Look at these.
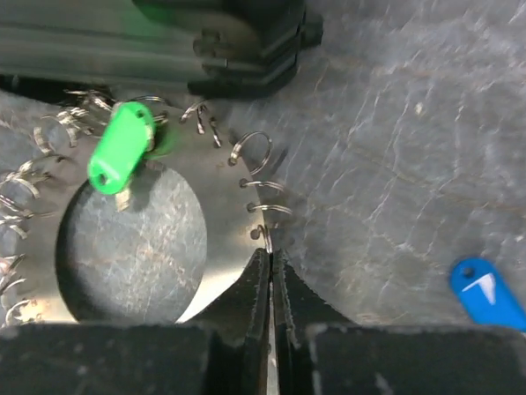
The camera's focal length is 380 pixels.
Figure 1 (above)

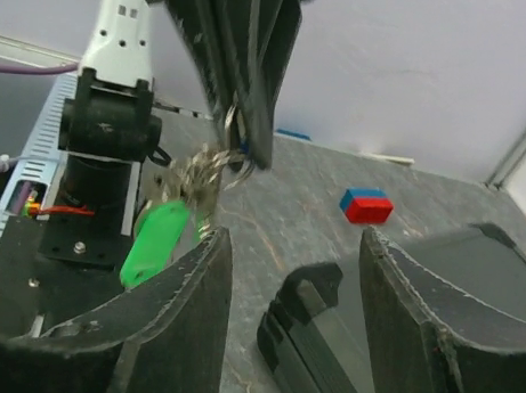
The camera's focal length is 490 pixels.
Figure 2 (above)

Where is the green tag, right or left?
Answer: Left
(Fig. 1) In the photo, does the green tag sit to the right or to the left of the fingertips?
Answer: Left
